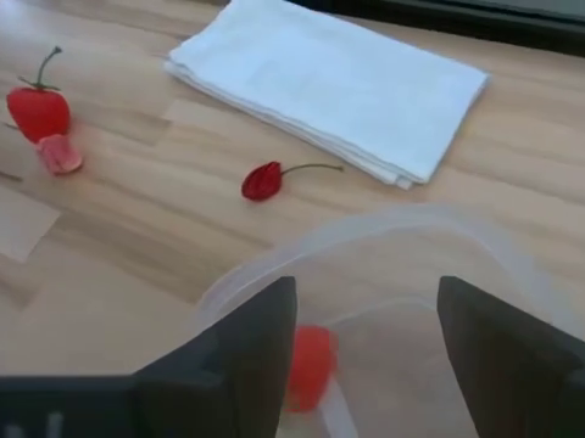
need the TCP aimed at the red toy strawberry at (39, 110), camera frame up or down? -> up
Compute the lateral displacement of the red toy strawberry at (39, 110) from the center of the fingertips. I need it in cm. Round it. Just the number. Count left as positive. -> +23
How far is the green stem at (336, 168) from the end of the gripper fingers? I need it in cm. Round it. Just the number. -> 17
How far away along the pointing direction is the red toy strawberry at (39, 110) from the gripper fingertips? I need it in cm. Round it. Just the number. -> 20
